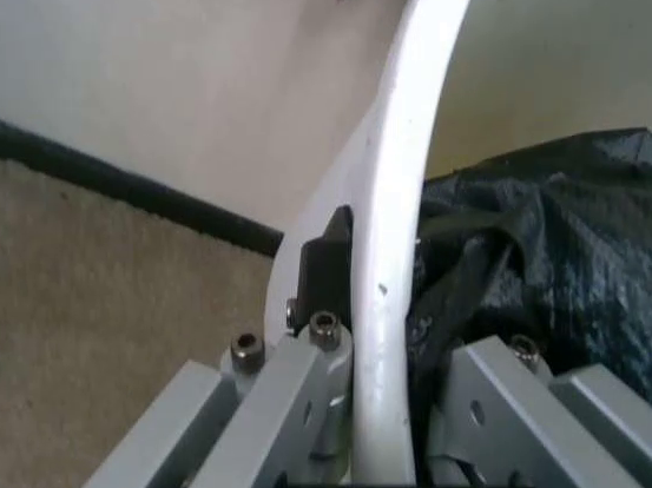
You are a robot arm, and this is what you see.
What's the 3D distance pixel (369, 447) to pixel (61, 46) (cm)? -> Estimated: 42.6 cm.
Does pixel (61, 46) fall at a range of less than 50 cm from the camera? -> Yep.
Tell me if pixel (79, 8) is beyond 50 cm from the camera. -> Nope.
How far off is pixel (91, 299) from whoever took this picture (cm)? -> Roughly 46.3 cm from the viewpoint.
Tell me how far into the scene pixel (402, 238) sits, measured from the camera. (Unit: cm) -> The depth is 8.8 cm.
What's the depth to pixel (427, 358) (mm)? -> That's 91 mm.
